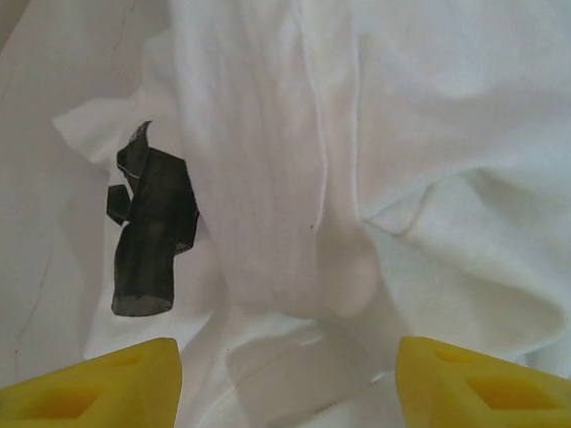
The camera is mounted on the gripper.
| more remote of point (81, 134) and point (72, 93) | point (72, 93) |
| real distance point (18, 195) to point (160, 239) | 24 centimeters |
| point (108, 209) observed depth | 24 centimeters |
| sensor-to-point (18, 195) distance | 34 centimeters |
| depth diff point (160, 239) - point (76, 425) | 11 centimeters |
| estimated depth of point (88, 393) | 7 centimeters |
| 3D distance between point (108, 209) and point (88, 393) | 19 centimeters |
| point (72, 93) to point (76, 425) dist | 36 centimeters |
